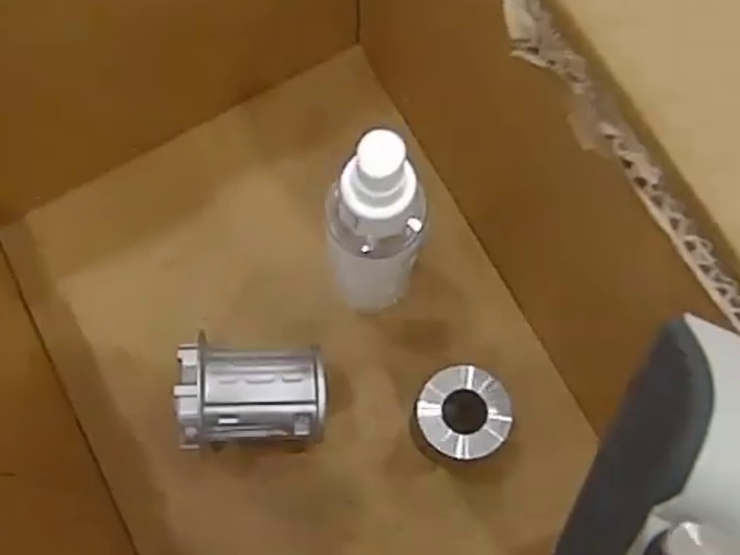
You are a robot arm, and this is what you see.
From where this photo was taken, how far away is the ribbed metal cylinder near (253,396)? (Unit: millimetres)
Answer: 310mm
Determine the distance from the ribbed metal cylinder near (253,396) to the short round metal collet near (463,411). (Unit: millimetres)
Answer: 89mm
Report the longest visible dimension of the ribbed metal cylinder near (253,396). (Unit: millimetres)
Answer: 64mm
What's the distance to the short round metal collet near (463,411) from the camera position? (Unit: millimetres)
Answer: 313mm
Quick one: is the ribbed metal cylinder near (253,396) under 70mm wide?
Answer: yep
